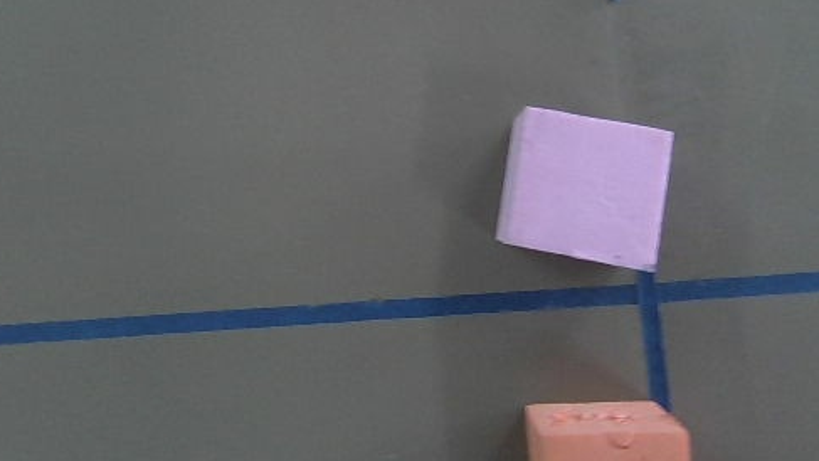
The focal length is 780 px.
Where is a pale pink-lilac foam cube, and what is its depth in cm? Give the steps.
Position in the image: (586, 179)
Edges: (505, 173), (665, 202)
Span in the image = sqrt((665 - 505)**2 + (202 - 173)**2) = 163 px
True span ~ 6.8 cm
Depth = focal length * true span / span in the image = 780 * 6.8 / 163 = 32.5 cm
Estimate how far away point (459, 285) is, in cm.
38.8
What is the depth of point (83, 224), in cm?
39.8
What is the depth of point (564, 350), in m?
0.384
